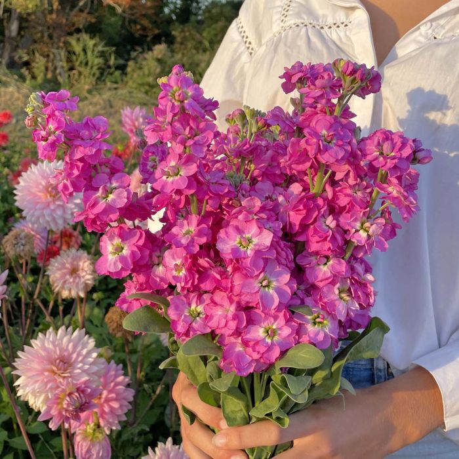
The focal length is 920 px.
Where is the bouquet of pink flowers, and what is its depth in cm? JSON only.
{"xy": [246, 233], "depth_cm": 74.6}
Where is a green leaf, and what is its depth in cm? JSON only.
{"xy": [351, 354], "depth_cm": 85.1}
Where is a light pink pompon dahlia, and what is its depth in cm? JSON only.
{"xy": [56, 364], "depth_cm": 110.1}
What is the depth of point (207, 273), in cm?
77.9
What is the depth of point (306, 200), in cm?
77.0
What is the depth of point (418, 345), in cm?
101.3
